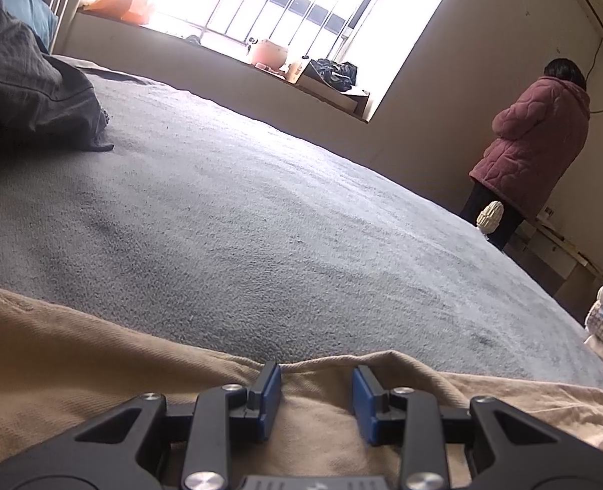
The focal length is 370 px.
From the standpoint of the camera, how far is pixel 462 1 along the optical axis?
49.94 inches

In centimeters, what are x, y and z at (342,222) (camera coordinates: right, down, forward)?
(4.1, -2.3, 36.9)

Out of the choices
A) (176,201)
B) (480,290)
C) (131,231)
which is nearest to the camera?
(131,231)

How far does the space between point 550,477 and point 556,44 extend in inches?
87.47

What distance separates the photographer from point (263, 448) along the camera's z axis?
10.1 cm

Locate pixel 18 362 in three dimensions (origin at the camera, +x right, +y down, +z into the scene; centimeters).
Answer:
(-8.5, 3.2, 8.2)

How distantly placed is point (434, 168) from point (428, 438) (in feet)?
5.498

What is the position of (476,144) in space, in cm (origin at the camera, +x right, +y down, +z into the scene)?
(82.2, -49.1, 158.5)

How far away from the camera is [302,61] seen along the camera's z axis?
148.6 cm

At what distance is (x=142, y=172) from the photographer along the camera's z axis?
0.261 metres

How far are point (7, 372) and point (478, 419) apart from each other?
0.429 feet

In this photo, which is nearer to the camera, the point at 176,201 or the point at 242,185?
the point at 176,201

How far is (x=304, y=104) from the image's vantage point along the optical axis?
138.5 centimetres

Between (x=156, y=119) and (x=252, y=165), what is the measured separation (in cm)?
14.1

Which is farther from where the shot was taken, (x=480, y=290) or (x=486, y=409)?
(x=480, y=290)

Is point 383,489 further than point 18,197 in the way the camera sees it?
No

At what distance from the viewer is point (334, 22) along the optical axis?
69.37 inches

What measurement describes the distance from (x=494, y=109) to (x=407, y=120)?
0.488 metres

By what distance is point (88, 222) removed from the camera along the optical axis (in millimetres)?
175

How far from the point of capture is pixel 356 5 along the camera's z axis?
1741 millimetres

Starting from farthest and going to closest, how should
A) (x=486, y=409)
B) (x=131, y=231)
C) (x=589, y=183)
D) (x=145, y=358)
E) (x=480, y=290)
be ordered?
(x=589, y=183) → (x=480, y=290) → (x=131, y=231) → (x=145, y=358) → (x=486, y=409)

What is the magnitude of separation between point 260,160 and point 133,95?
0.813 ft

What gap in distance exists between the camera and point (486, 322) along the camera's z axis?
0.325m
